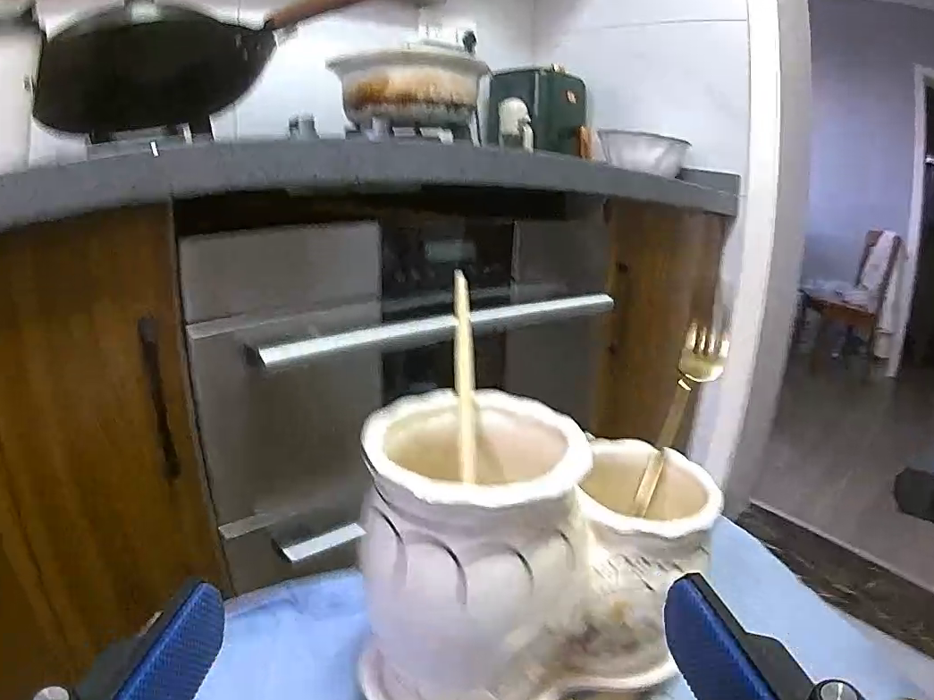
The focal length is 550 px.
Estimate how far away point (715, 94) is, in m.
0.883
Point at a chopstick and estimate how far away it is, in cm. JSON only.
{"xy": [463, 441], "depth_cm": 23.0}
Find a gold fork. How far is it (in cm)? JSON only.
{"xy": [706, 340], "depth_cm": 27.8}
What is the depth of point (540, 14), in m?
1.131
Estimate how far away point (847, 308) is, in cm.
241.3
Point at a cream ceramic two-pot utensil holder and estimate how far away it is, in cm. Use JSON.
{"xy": [473, 574], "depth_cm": 18.3}
